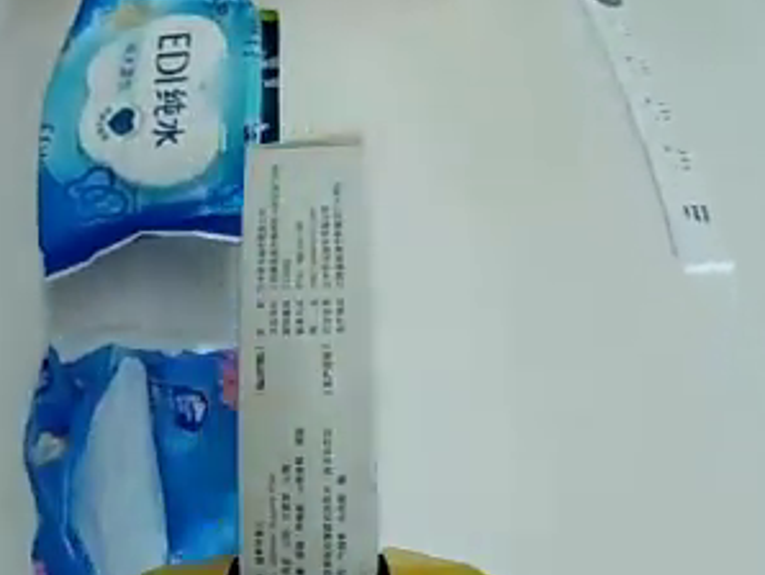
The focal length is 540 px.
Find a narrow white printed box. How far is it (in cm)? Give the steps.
Location: (309, 334)
Endpoints: (241, 416), (372, 413)
Apparent span = sqrt((372 - 241)^2 + (416 - 413)^2) = 131 px
True span: about 2.6 cm
Depth = focal length * true span / apparent span = 540 * 2.6 / 131 = 10.7 cm
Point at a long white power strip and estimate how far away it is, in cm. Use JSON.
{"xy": [684, 198], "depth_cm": 29.6}
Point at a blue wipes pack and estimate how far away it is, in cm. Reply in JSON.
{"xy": [155, 85], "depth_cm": 24.9}
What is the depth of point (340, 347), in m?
0.107
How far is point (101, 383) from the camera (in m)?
0.194
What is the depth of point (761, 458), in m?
0.252
